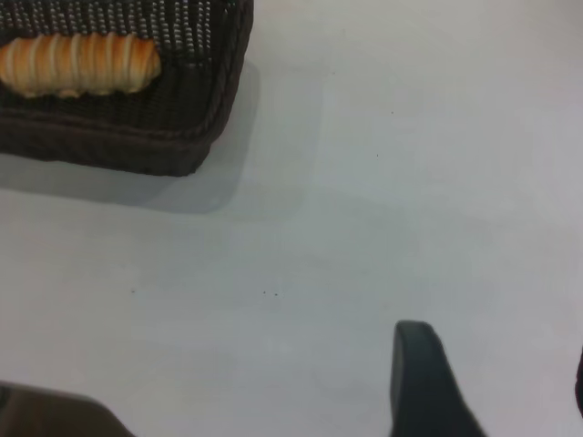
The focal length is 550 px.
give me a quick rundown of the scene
A pale, mostly bare surface fills the view, with a dark woven container holding a ridged golden-brown item at the upper left. Dark parts, probably the gripper's, poke in at the lower right, and another dark object is cut off at the lower left.
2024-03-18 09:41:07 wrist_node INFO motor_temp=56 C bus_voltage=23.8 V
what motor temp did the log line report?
The log line reports a motor temp of 56 C.
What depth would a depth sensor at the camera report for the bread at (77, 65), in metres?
approximately 0.479 m
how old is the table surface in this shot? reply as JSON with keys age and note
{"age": null, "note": "can't tell the age of the surface from a photo"}
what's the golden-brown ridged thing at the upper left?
It looks like a bread roll or pastry, possibly a fake one.
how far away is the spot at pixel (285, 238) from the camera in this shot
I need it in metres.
approximately 0.484 m
